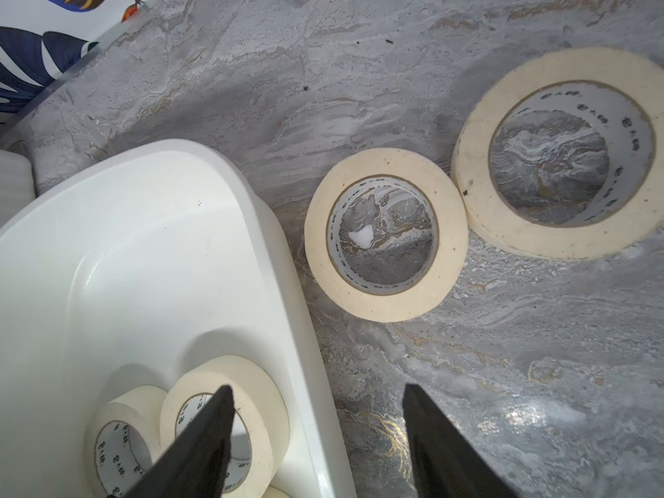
Taking depth into account, the spot at pixel (423, 450) and the spot at pixel (188, 245) are 11.0 inches apart.
In the real scene, the spot at pixel (6, 299) and the shallow off-white plastic tub at (108, 241) are separated by 4.8 inches, point to point.
The shallow off-white plastic tub at (108, 241) has a depth from the camera of 12.5 inches.
distance from the spot at pixel (123, 19) to the spot at pixel (208, 296) is roughly 12.9 inches
